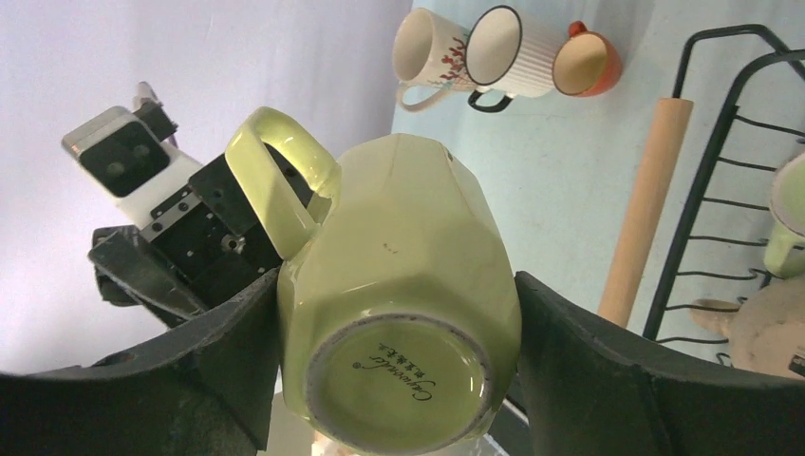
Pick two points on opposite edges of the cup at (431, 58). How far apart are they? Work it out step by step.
Real span ≈ 9.8 cm
Opposite edges: (393, 62), (463, 55)
Apparent span = √((463 - 393)² + (62 - 55)²) = 70 px
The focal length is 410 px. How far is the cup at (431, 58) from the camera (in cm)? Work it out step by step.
Depth = focal length × real span / apparent span = 410 × 9.8 / 70 = 57.4 cm
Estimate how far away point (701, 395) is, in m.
0.05
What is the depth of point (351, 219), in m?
0.11
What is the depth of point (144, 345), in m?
0.08
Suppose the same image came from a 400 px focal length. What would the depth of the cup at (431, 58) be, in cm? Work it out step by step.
Depth = focal length × real span / apparent span = 400 × 9.8 / 70 = 56.0 cm
